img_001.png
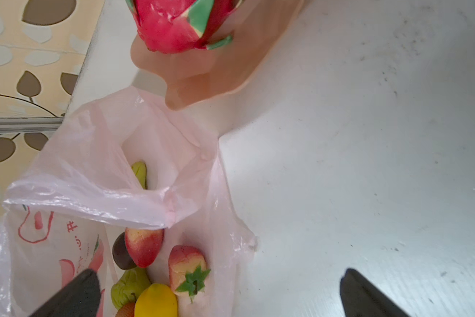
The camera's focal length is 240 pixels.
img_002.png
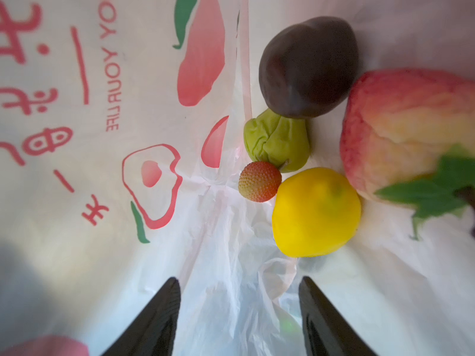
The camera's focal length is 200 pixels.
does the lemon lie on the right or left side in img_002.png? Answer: Right
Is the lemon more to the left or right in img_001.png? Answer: Left
